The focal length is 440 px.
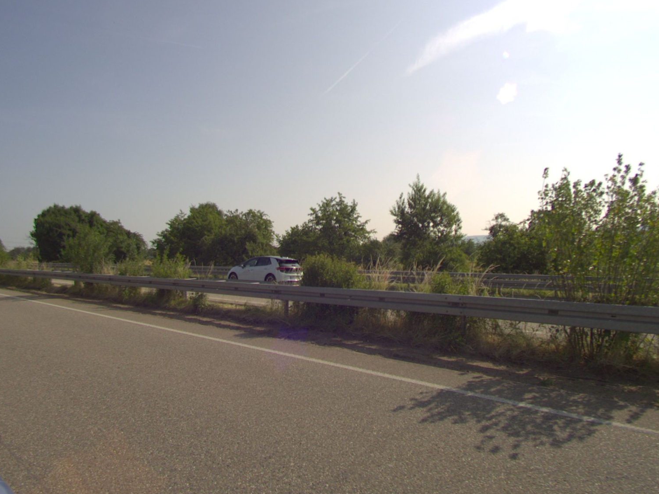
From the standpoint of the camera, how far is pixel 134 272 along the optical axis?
1392 cm

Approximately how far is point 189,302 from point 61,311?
3.37 meters

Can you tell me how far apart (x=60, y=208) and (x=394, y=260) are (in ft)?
189

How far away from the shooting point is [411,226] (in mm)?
39774

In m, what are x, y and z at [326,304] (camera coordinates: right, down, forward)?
(-0.07, 1.07, 8.43)

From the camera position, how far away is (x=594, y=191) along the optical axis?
5.74 m

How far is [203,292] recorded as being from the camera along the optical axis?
1070cm

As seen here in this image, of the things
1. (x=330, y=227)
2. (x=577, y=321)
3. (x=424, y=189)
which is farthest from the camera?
(x=424, y=189)

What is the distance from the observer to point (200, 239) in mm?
47624

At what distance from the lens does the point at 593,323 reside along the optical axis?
17.6ft

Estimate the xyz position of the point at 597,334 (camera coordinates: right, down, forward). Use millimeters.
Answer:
(3445, 1095, 5691)

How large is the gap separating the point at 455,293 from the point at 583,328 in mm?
1799

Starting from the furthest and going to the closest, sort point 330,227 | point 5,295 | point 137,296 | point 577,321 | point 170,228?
point 170,228, point 330,227, point 5,295, point 137,296, point 577,321

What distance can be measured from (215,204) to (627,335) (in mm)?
55903

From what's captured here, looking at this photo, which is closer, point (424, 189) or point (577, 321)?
point (577, 321)

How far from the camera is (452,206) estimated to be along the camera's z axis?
40.9 m

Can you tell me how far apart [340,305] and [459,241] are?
35.8 meters

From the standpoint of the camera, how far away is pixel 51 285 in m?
18.6

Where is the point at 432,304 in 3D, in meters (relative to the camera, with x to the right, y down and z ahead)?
(1.59, 0.86, 6.75)

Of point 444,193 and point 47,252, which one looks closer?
point 444,193

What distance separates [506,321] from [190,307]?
7595mm

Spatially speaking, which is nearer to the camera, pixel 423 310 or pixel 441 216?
pixel 423 310

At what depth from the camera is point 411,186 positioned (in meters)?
42.9
